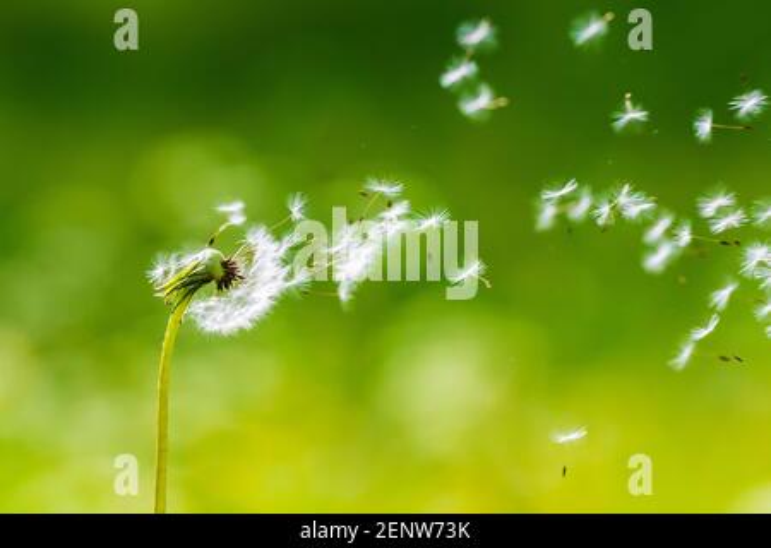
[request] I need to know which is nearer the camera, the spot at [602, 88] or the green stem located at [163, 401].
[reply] green stem located at [163, 401]
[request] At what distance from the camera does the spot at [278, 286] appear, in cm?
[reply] 34.5
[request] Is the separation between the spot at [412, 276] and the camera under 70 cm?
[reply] Yes
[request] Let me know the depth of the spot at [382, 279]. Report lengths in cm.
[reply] 42.7
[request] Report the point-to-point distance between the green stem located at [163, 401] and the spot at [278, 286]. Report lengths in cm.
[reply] 5.1
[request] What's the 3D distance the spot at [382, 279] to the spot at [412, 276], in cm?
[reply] 1.0
